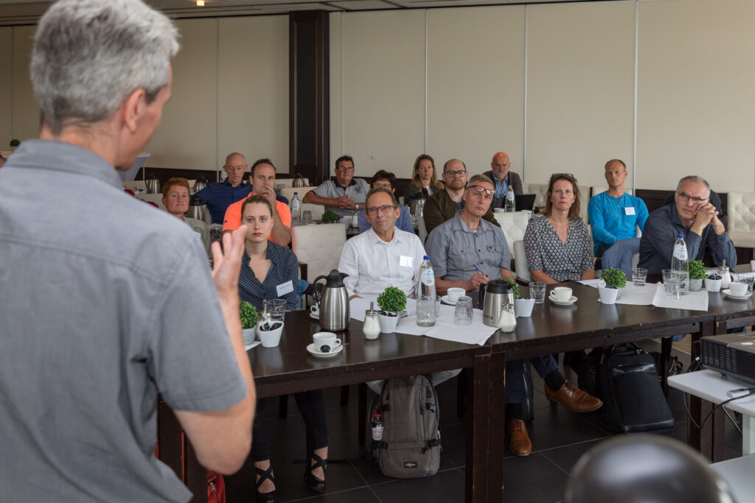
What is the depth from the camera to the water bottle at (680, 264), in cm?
359.0
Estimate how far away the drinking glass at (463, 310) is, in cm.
284.4
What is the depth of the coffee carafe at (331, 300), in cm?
272.7
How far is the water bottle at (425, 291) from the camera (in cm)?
283.6
